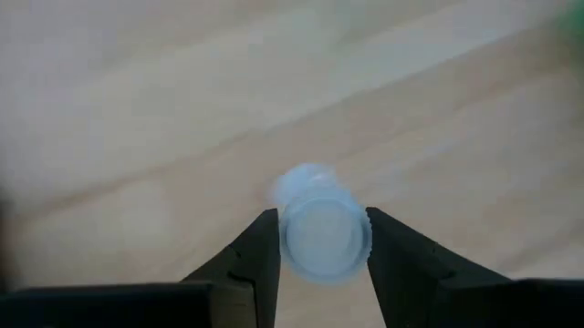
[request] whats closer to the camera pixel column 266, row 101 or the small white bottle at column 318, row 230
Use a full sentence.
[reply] Pixel column 266, row 101 and the small white bottle at column 318, row 230 differ in depth, and the closer of them is the small white bottle at column 318, row 230.
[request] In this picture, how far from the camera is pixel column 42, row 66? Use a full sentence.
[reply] The estimated depth of pixel column 42, row 66 from the camera is 24.8 cm.
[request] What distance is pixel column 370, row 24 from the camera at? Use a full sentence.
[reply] Pixel column 370, row 24 lies at roughly 26.9 cm from the camera.
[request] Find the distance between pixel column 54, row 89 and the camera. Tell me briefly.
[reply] Pixel column 54, row 89 sits 24.8 cm from the camera.
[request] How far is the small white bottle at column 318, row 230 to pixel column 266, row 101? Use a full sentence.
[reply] A string stretched from the small white bottle at column 318, row 230 to pixel column 266, row 101 would measure 18.3 cm.
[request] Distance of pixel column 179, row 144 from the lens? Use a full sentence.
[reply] The distance between the lens and pixel column 179, row 144 is 25.2 cm.
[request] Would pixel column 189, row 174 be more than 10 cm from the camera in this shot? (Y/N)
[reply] Y
